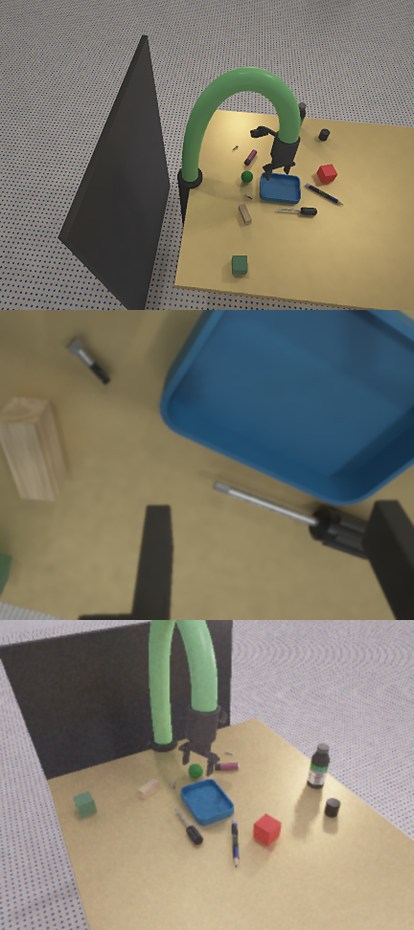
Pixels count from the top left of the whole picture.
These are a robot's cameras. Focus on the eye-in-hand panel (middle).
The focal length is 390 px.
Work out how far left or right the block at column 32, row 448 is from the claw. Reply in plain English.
Lining my fingers up with the block at column 32, row 448 takes a sideways move of 115 millimetres left.
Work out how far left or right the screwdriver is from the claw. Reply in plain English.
Lining my fingers up with the screwdriver takes a sideways move of 59 millimetres right.
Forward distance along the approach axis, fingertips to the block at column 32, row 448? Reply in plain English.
The axial distance from the jaws to the block at column 32, row 448 is 88 millimetres.
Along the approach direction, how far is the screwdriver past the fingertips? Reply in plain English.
Along where the gripper points, the separation between its tips and the screwdriver is 92 millimetres.
